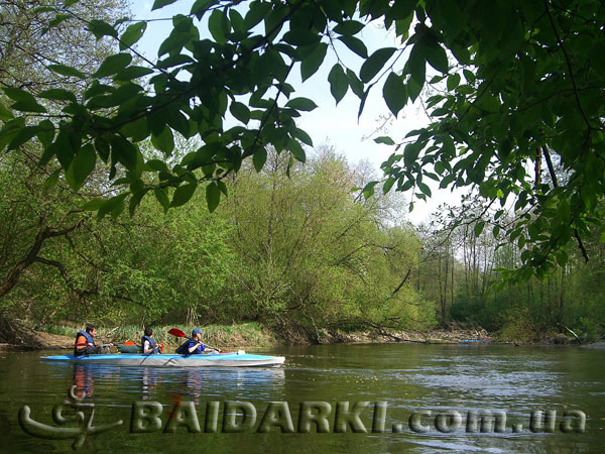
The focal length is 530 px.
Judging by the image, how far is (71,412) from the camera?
6965 millimetres

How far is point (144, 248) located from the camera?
619 inches

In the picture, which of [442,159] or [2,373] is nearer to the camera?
[442,159]

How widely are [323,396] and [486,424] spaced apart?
9.20ft

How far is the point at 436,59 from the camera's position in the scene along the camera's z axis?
1347 mm

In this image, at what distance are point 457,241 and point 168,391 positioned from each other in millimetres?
6104

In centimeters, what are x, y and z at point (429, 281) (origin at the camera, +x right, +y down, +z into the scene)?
(1146, 498, 4812)

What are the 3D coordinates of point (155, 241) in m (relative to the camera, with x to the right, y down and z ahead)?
(-4.33, 0.43, 15.66)

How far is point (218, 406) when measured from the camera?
776 cm

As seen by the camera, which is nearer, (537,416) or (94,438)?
(94,438)

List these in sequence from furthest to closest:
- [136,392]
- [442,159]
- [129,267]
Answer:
[129,267], [136,392], [442,159]

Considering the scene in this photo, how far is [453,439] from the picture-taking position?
5.69 meters

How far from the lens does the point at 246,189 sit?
2470cm

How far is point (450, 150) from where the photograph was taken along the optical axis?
7.80ft

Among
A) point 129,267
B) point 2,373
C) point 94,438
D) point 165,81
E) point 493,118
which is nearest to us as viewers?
point 165,81

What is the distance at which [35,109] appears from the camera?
1391 millimetres

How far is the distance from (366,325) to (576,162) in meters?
26.0

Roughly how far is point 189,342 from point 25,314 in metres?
6.70

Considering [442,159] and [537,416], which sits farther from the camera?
[537,416]

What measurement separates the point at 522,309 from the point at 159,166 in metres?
34.6

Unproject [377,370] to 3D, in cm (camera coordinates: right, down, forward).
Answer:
(189, 362, 1338)

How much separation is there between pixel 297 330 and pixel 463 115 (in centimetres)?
2405

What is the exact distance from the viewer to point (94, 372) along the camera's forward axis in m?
12.1
